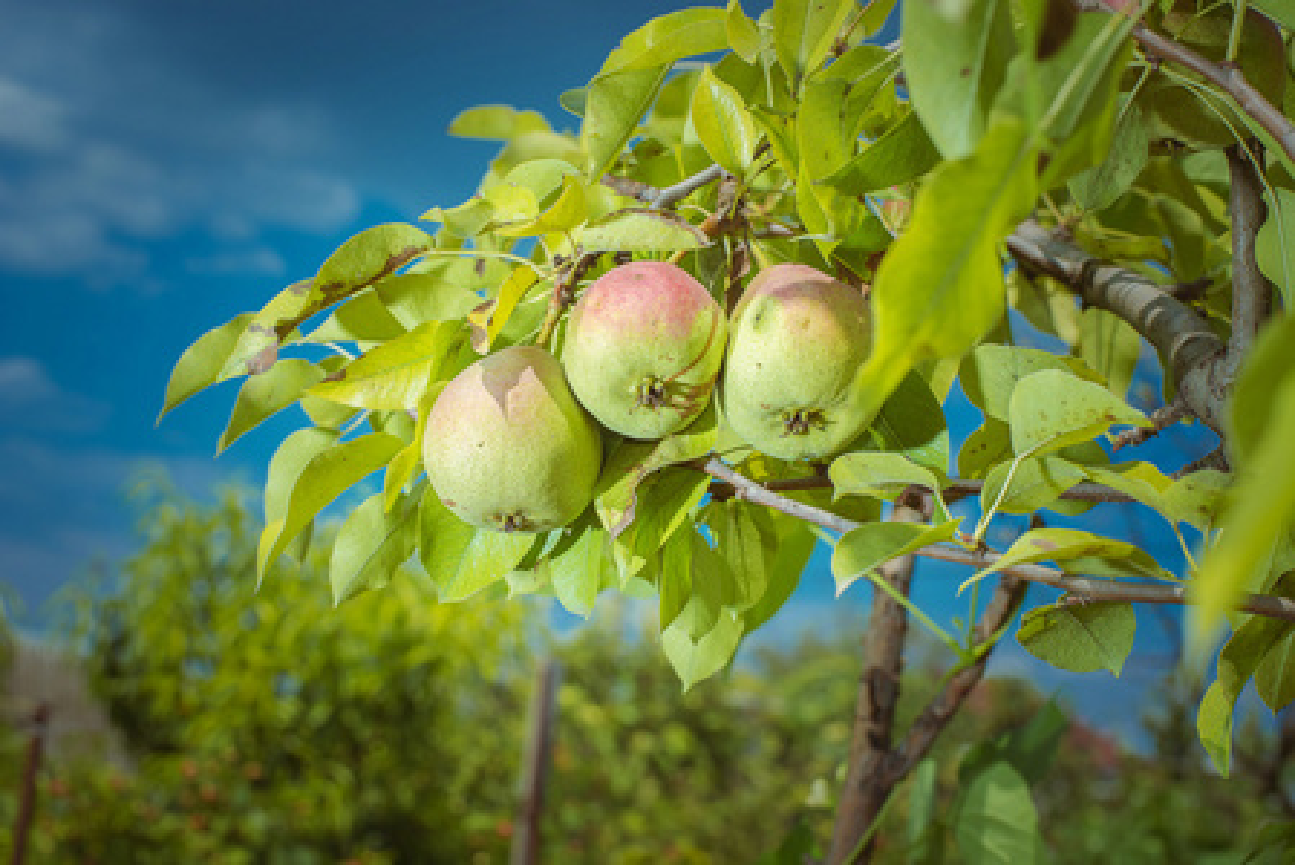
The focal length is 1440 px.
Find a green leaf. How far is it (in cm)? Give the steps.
Pixel: (950, 260)
Opposite edges: (875, 402), (1019, 125)
Span in the image = sqrt((1019 - 875)^2 + (402 - 125)^2) = 312 px
Actual span ≈ 7.3 cm
Distance = focal length * actual span / span in the image = 1440 * 7.3 / 312 = 33.7 cm
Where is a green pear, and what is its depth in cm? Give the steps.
Pixel: (797, 364)
Opposite edges: (788, 459), (803, 266)
Span in the image = sqrt((803 - 788)^2 + (459 - 266)^2) = 194 px
Actual span ≈ 6.3 cm
Distance = focal length * actual span / span in the image = 1440 * 6.3 / 194 = 46.8 cm
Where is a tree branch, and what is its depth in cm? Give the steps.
Pixel: (1244, 258)
Opposite edges: (1235, 373), (1241, 148)
Span in the image = sqrt((1241 - 1235)^2 + (373 - 148)^2) = 225 px
Actual span ≈ 8.2 cm
Distance = focal length * actual span / span in the image = 1440 * 8.2 / 225 = 52.5 cm
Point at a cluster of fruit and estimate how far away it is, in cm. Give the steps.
Pixel: (644, 390)
Opposite edges: (425, 459), (869, 321)
Span in the image = sqrt((869 - 425)^2 + (459 - 321)^2) = 465 px
Actual span ≈ 15.2 cm
Distance = focal length * actual span / span in the image = 1440 * 15.2 / 465 = 47.1 cm
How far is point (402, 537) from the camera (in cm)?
57.0
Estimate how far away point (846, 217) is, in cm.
47.5
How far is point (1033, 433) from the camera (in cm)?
46.2
